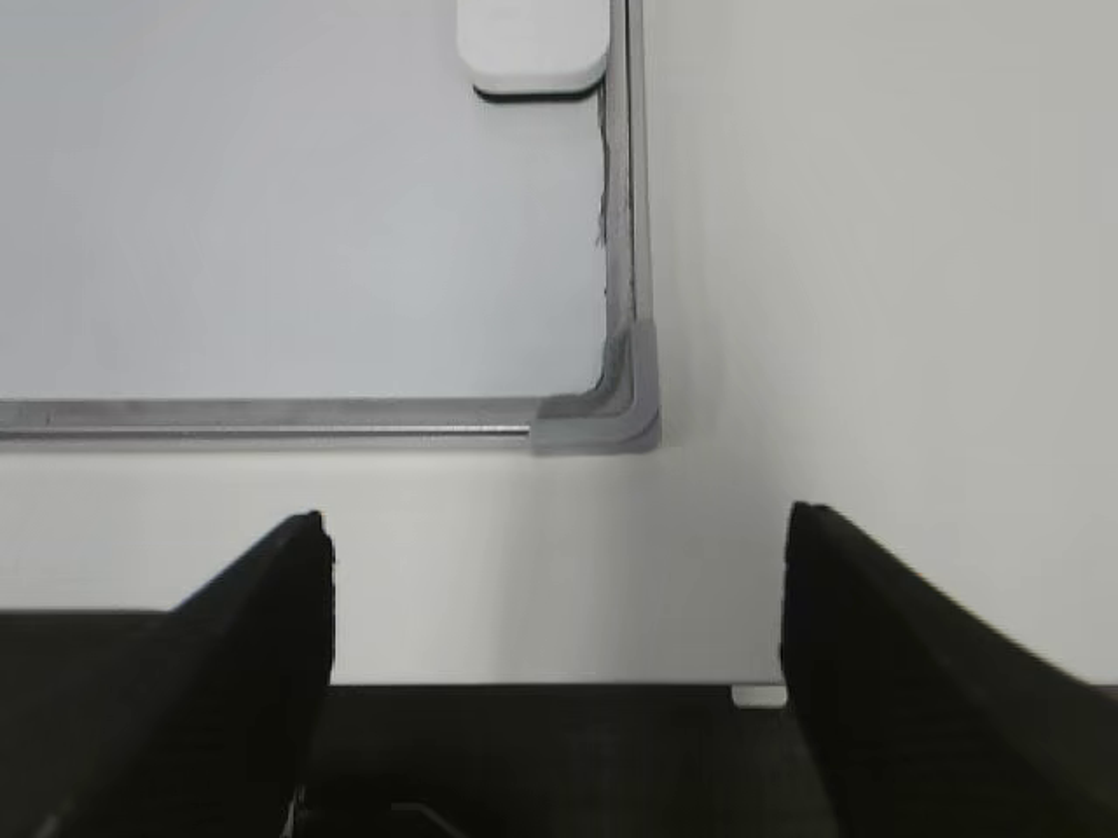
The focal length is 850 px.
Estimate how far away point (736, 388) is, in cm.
31.5
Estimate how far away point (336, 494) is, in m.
0.31
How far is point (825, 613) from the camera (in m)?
0.10
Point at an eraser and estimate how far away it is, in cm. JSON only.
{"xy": [533, 42], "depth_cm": 36.5}
